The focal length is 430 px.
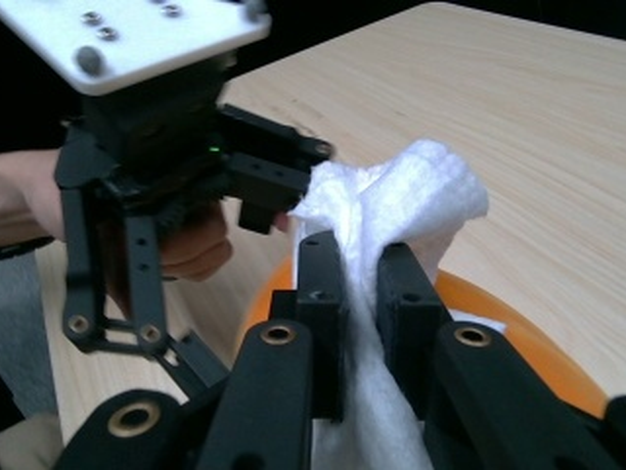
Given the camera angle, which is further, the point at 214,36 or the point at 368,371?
the point at 214,36

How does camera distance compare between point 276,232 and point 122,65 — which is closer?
point 122,65

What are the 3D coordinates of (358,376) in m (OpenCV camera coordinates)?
(0.009, 0.027, 0.080)

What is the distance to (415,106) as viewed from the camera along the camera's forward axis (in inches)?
16.48

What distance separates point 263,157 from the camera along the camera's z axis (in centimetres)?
19.1

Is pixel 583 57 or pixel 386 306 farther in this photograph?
pixel 583 57

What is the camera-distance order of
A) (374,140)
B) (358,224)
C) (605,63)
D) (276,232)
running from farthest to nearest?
(605,63), (374,140), (276,232), (358,224)

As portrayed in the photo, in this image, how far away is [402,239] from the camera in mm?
93

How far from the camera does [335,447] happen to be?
79 millimetres

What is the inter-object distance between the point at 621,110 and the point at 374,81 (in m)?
0.23

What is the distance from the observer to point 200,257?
20.5 centimetres

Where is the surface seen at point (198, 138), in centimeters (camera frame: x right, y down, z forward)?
(-4.7, -4.0, 17.3)

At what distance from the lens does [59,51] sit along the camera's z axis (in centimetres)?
11.7

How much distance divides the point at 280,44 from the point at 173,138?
1.845 feet

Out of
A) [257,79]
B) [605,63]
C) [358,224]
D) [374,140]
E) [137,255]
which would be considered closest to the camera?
[358,224]

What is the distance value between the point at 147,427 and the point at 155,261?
0.343 feet

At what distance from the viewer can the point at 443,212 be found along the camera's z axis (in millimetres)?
93

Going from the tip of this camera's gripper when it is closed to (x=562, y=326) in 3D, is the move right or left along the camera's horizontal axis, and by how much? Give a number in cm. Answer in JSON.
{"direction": "right", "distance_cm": 12.6}

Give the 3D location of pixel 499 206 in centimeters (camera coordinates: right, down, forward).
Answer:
(13.1, -2.0, 30.1)

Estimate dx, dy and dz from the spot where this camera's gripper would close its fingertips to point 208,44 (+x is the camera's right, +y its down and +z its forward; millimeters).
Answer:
(-40, -67, 22)

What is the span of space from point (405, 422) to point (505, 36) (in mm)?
548

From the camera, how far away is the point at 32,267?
136.7 cm

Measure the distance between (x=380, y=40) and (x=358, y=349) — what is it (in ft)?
1.82

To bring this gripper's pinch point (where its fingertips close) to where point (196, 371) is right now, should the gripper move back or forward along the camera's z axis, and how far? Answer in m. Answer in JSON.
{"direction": "forward", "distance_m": 0.025}

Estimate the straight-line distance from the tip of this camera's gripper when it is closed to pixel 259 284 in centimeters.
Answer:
17.7

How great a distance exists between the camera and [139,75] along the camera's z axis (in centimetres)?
12.5

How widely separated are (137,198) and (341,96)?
34.3 centimetres
